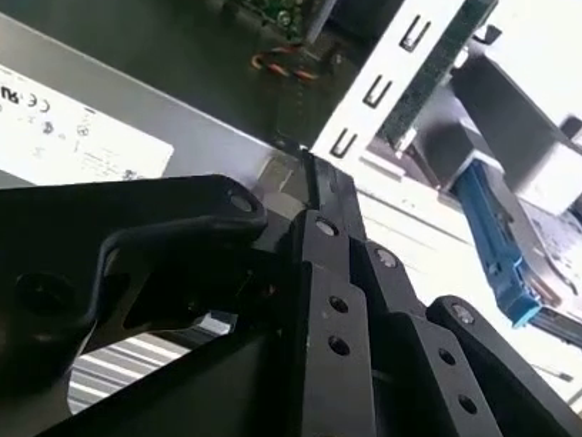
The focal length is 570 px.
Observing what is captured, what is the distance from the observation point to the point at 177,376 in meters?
0.074

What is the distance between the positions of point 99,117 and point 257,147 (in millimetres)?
60

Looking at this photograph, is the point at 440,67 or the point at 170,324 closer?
the point at 170,324

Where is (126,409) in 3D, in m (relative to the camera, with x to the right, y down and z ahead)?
(-0.019, 0.022, 0.066)

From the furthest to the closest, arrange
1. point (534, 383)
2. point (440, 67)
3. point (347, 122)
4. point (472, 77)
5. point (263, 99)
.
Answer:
point (472, 77)
point (440, 67)
point (263, 99)
point (347, 122)
point (534, 383)

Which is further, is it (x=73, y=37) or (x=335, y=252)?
(x=73, y=37)

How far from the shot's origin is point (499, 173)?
36.0 cm

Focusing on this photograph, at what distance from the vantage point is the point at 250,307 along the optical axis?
0.111 meters

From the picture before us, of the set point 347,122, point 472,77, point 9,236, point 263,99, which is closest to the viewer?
point 9,236

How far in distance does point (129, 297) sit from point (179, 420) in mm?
32

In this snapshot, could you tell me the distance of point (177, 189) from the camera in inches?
4.10

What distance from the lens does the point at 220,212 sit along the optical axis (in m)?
0.105

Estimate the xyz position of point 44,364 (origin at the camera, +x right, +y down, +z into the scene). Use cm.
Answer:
(-2.9, 1.7, 6.8)

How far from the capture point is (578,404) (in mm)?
520

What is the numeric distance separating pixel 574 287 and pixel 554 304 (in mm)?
33

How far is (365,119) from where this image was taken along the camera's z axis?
0.631 ft

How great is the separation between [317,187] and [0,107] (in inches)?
5.45

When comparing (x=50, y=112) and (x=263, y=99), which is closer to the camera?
(x=50, y=112)

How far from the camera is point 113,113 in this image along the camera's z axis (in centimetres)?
21.1

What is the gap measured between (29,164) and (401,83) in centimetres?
14.7

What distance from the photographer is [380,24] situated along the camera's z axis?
0.185 meters

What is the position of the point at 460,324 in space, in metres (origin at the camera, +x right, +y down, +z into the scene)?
(0.033, 0.021, 0.109)

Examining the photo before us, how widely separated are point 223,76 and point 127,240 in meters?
0.174
